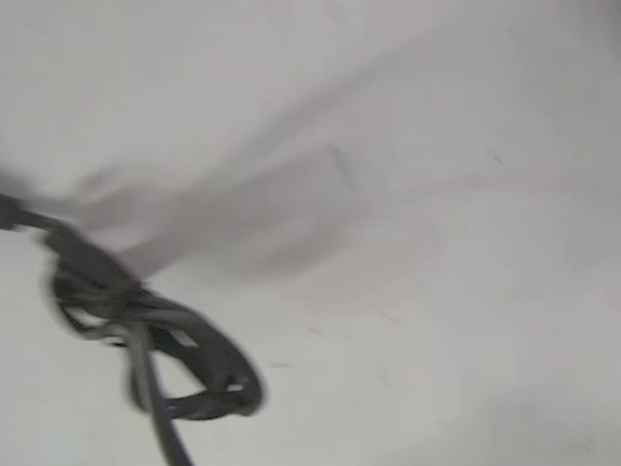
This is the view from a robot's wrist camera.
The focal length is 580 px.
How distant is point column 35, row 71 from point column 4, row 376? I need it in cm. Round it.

10

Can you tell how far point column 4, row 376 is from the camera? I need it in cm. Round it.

20

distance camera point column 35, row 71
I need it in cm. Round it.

20

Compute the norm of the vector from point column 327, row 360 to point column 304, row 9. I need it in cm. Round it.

10

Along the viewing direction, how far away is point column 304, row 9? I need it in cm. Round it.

19

